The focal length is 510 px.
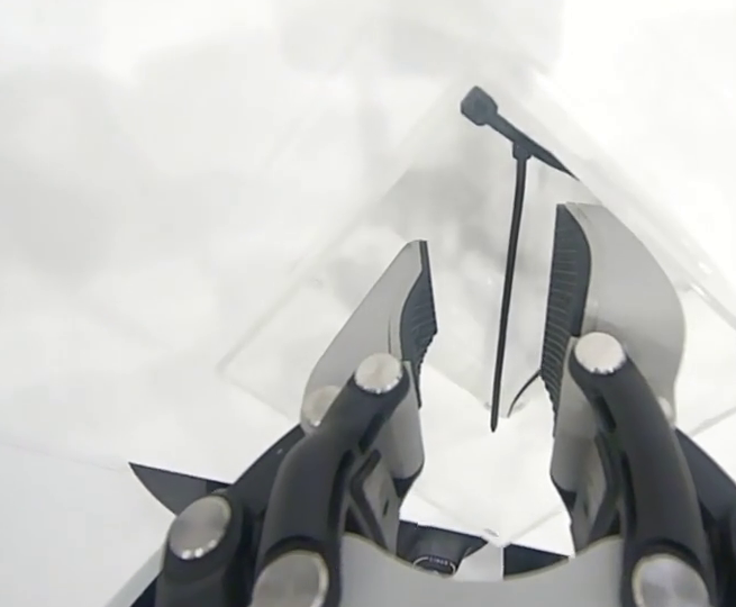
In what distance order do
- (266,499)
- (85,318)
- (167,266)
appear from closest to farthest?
(266,499) < (167,266) < (85,318)

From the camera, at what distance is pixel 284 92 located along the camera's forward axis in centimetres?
13.1

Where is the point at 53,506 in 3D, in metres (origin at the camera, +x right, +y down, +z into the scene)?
(-0.754, 0.491, 1.586)

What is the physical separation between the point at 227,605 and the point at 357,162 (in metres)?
0.100

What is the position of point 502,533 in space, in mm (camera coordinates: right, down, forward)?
(60, 97, 219)

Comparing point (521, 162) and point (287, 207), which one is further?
point (287, 207)

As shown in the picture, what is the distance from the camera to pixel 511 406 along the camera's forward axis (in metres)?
0.176

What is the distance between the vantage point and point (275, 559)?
7.0cm

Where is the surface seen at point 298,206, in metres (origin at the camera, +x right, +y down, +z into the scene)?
(-0.018, -0.029, 0.150)

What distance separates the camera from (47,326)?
0.668ft

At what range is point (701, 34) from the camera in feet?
0.307

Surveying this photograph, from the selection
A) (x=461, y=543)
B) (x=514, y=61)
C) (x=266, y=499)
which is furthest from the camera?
(x=461, y=543)

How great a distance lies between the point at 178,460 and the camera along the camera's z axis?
9.18 inches

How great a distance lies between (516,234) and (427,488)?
0.397ft

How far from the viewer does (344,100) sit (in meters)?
0.128

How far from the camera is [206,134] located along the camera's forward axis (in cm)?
14.4

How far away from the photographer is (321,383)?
0.311 feet

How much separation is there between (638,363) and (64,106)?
0.157m

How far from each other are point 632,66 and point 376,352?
0.289ft

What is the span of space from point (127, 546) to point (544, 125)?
5.870ft

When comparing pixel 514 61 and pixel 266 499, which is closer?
pixel 266 499

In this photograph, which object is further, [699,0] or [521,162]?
[521,162]

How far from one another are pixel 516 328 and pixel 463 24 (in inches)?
3.59
